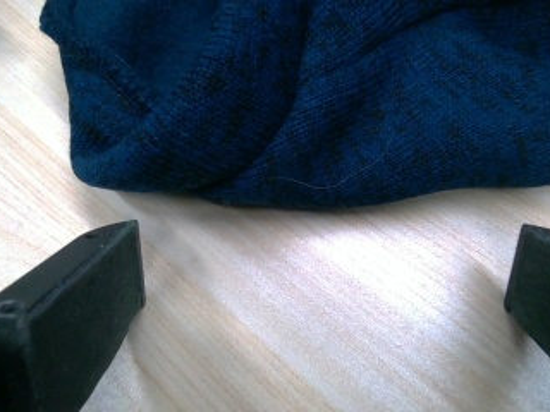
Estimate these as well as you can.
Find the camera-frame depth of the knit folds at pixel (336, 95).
About 9.8 cm
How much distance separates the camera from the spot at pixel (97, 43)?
About 10.9 cm
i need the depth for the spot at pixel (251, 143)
About 9.7 cm
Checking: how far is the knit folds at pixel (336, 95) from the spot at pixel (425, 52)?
About 3.0 cm
